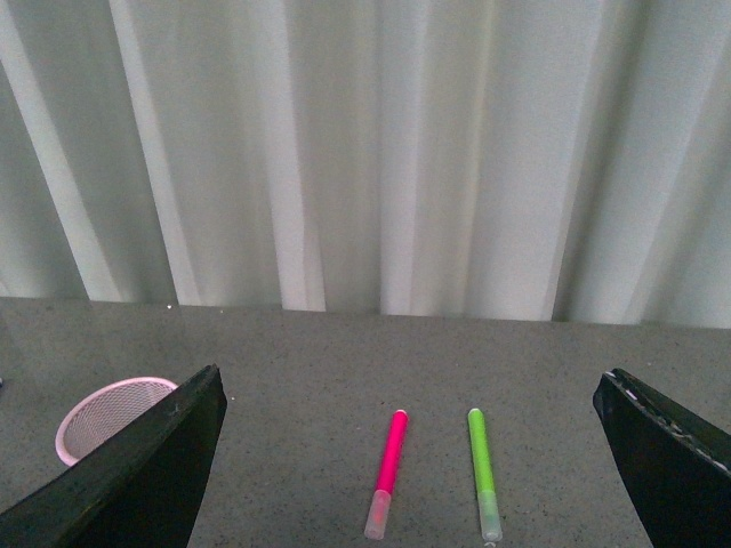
### Would lining up on the green marker seen at [481, 457] mean heading right? Reply YES or NO.
YES

### Depth estimate for the green marker seen at [481, 457], please. In inches, please.
16.4 inches

### From the hand camera, give the pink pen seen at [392, 453]'s vertical offset from the gripper centerline. In inches, please.
down 11.0 inches

### How far forward must the end effector still travel before its fingertips draw even with the pink pen seen at [392, 453] (inches)?
8.2 inches

### For the gripper to line up with the green marker seen at [481, 457], what vertical move in the gripper's own frame is needed (inches)?
down 11.0 inches

